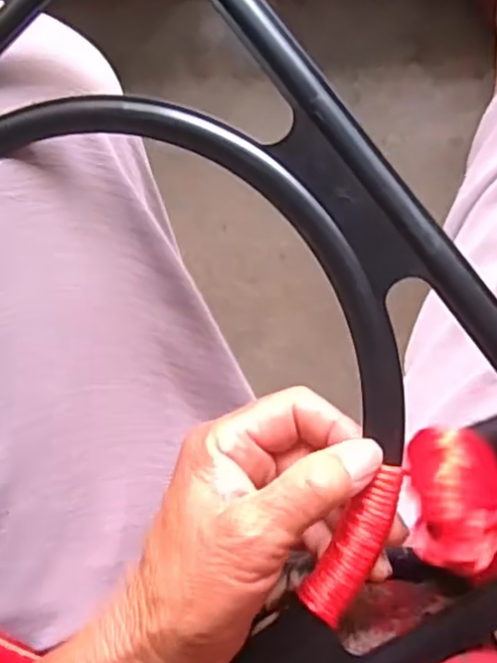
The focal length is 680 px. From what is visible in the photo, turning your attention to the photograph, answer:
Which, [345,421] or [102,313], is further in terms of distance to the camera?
[102,313]

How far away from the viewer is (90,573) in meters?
0.30

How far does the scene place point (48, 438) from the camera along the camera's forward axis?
11.94 inches

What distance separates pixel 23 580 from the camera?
306 mm

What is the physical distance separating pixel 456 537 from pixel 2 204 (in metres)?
0.23

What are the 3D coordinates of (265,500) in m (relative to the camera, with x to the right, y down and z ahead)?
(0.006, 0.061, 0.246)

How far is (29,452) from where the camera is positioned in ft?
0.99

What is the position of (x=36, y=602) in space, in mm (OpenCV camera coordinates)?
(-96, 123, 304)

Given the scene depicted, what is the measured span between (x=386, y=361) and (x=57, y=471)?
0.15 m

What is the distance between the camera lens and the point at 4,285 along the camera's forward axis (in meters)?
0.30

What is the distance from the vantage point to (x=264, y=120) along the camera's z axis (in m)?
0.86

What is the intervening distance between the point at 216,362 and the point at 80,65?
170mm

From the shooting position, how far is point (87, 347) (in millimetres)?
313

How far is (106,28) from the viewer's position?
0.86 meters

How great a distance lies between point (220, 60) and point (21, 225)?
62.3cm

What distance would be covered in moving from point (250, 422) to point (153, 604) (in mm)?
79

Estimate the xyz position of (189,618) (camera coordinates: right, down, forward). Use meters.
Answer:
(-0.021, 0.102, 0.241)

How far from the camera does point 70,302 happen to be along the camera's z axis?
12.23 inches

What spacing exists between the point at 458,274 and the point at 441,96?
2.160 feet

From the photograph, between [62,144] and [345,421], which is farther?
[62,144]
